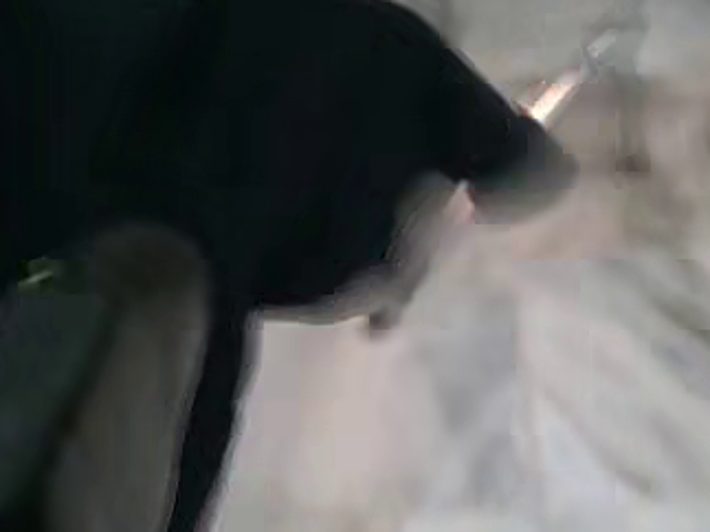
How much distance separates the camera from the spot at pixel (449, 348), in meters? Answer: Around 0.993 m.
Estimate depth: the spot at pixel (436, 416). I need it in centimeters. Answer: Close to 94.4 cm.
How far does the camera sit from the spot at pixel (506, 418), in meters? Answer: Maybe 0.954 m.
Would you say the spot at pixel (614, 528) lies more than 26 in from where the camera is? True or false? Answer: True
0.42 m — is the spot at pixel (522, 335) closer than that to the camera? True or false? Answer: False
